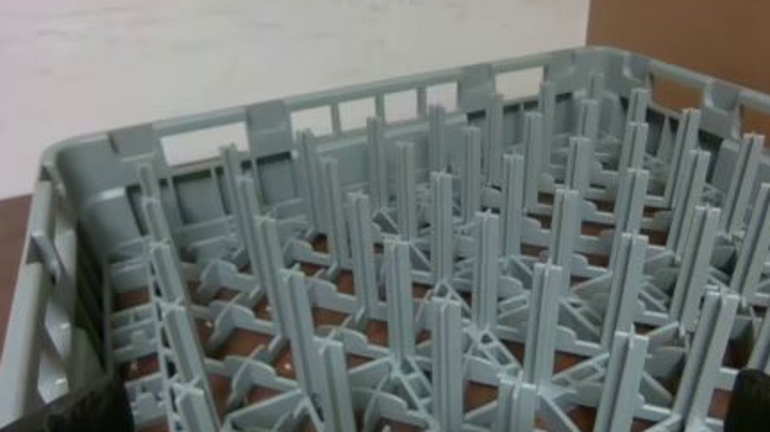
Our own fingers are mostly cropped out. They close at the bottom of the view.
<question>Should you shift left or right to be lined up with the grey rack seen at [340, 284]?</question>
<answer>Left, no doubt.</answer>
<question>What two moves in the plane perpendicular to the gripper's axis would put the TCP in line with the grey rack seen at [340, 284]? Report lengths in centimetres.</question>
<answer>The gripper should go 6.5 centimetres to the left and 14.1 centimetres down.</answer>
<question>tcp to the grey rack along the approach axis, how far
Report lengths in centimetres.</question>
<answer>About 27.1 centimetres, forward only.</answer>
